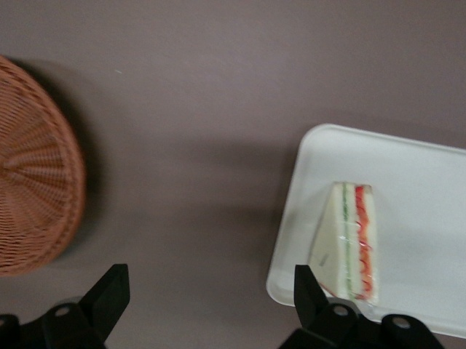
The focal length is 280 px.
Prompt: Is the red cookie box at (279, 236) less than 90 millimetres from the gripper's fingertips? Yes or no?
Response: No red cookie box in view.

Prompt: fingertips to the sandwich at (349, 243) under 100 millimetres? Yes or no?
Response: No.

